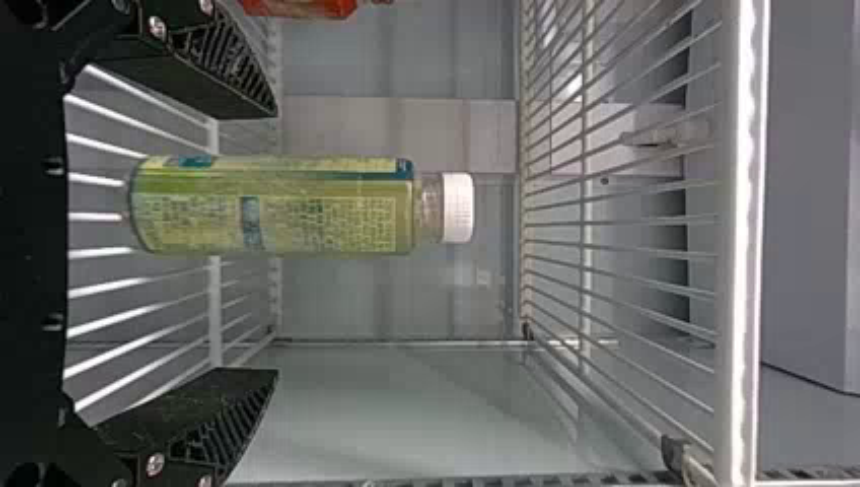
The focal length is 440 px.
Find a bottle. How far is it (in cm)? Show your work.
Pixel: (272, 205)
Opposite edges: (128, 205), (473, 205)
Span in the image = 473 - 128 = 345 px
Actual span ~ 17.6 cm
Depth = focal length * actual span / span in the image = 440 * 17.6 / 345 = 22.4 cm
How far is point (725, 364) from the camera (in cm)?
17.5
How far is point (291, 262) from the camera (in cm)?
50.9
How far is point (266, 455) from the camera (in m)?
0.241
